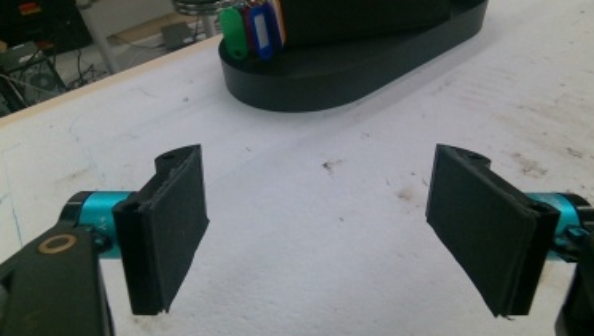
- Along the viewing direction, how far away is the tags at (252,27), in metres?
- Roughly 0.302 metres from the viewpoint.
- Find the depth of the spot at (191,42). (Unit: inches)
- It's roughly 79.8 inches from the lens.
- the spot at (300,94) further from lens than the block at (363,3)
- no
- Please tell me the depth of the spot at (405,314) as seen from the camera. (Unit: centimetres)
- The depth is 14.7 centimetres.
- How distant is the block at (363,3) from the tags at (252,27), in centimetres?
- My estimate is 11.3 centimetres.
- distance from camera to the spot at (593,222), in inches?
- Approximately 3.1 inches.
